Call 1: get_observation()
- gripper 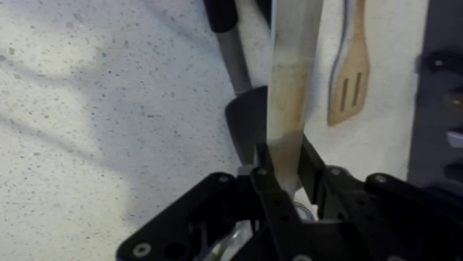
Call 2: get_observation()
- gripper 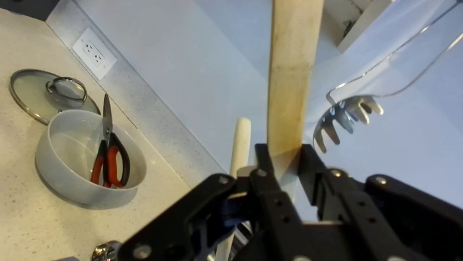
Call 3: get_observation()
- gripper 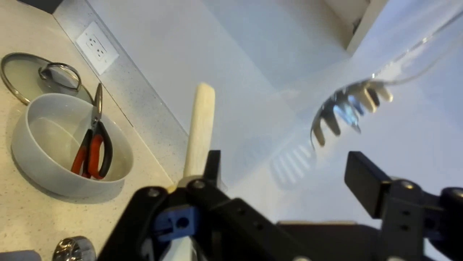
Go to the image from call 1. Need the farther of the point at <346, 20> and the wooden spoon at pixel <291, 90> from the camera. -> the point at <346, 20>
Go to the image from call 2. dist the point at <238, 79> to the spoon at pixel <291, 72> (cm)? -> 51.4 cm
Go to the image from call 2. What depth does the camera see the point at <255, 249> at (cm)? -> 8.4 cm
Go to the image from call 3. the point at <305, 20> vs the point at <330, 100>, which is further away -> the point at <305, 20>
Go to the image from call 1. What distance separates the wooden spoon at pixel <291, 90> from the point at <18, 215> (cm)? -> 26.4 cm
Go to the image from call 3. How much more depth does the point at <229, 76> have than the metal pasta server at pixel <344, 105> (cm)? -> 37.5 cm
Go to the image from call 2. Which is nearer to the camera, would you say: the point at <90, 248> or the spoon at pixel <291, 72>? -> the spoon at pixel <291, 72>
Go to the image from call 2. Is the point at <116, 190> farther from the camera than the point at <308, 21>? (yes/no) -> yes
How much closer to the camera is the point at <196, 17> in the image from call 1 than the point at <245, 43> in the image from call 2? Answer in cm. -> 39.7 cm
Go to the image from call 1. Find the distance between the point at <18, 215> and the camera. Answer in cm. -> 24.0 cm
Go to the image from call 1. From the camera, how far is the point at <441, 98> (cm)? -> 40.6 cm
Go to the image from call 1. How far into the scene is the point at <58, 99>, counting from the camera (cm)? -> 21.8 cm
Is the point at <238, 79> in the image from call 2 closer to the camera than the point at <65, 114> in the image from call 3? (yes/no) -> no
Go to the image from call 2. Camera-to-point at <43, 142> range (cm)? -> 38.4 cm
